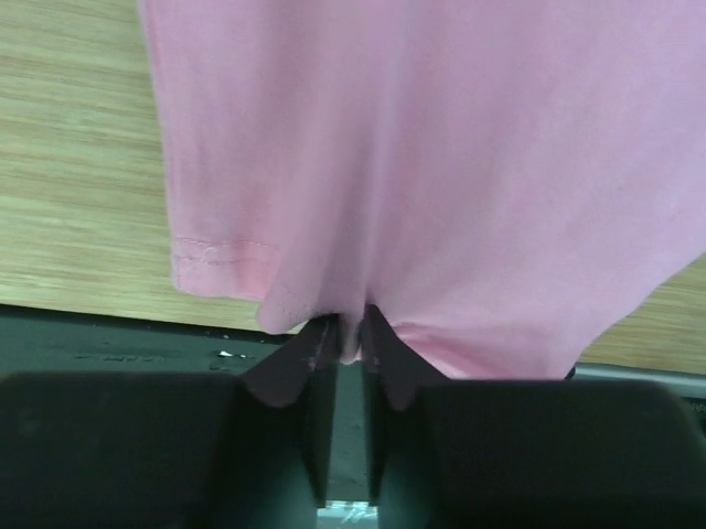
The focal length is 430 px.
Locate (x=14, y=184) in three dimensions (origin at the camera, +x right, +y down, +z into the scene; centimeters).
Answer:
(-9.6, -2.3, 12.1)

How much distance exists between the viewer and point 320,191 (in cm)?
11.9

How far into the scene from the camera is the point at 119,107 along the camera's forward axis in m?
0.109

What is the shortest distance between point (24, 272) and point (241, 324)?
0.232 feet

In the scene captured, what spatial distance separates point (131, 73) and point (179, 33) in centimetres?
1.7

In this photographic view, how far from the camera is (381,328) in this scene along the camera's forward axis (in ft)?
0.382

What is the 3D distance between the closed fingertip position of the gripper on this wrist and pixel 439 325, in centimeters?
3.3

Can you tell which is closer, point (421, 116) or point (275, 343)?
point (421, 116)

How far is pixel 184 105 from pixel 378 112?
4.9 cm

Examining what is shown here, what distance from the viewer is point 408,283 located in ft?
0.459

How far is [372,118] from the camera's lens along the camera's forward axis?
0.357 ft

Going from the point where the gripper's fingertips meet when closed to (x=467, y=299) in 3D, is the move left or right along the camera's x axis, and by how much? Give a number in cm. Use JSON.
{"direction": "right", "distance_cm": 4.1}

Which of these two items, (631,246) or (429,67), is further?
(631,246)

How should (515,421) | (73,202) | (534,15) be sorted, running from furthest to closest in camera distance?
1. (73,202)
2. (534,15)
3. (515,421)

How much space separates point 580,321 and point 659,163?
59 millimetres

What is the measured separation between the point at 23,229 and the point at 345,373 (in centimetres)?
11.6

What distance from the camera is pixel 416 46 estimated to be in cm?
10.1

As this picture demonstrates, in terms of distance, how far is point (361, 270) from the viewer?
0.133 m

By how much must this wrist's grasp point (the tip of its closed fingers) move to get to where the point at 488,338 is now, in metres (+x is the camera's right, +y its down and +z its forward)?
(0.051, 0.009, 0.007)

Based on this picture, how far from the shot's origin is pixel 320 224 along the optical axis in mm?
124

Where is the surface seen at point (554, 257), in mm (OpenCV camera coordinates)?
(64, -2, 138)

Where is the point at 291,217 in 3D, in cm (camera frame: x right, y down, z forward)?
(-1.8, -1.4, 12.6)

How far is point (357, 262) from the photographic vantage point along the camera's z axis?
13.1cm

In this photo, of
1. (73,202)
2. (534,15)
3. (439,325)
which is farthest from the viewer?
(439,325)

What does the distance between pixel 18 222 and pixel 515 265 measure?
154mm

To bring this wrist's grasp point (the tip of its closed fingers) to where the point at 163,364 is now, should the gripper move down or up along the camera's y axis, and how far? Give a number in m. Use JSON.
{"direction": "down", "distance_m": 0.020}

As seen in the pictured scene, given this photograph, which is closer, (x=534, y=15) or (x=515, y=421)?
(x=515, y=421)
